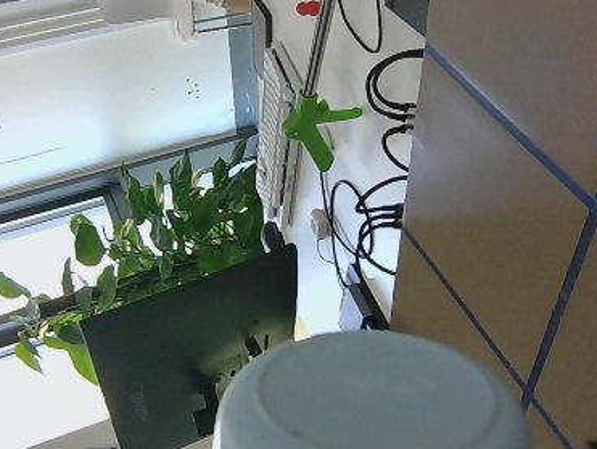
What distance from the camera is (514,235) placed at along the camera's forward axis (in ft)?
2.136

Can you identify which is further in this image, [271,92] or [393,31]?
[271,92]

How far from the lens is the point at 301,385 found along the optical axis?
0.133 m

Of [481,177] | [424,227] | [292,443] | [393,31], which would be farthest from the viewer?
[393,31]

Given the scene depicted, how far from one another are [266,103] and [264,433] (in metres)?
1.299

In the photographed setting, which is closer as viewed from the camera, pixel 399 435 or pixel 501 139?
pixel 399 435

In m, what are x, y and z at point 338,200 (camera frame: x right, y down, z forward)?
(0.067, -0.040, 1.246)

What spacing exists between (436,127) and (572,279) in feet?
0.658

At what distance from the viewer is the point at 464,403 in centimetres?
12.9

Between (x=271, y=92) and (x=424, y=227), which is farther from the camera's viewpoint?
(x=271, y=92)

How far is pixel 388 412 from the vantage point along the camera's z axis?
126 millimetres

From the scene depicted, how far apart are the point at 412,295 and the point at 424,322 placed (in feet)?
0.112

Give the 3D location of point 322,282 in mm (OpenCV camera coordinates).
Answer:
(46, 111, 1448)

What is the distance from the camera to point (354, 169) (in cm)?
113.6

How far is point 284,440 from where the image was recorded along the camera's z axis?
4.81 inches

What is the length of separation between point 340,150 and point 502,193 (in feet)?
1.786

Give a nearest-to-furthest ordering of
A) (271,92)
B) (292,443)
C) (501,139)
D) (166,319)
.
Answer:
(292,443) → (501,139) → (166,319) → (271,92)

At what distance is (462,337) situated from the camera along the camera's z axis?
0.802 metres

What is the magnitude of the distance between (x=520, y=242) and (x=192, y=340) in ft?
1.970

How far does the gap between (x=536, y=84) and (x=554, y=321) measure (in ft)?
0.666

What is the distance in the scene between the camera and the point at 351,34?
99.9 cm

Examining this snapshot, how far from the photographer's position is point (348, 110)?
3.452 feet

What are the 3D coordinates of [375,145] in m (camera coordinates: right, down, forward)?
(0.107, -0.110, 1.039)
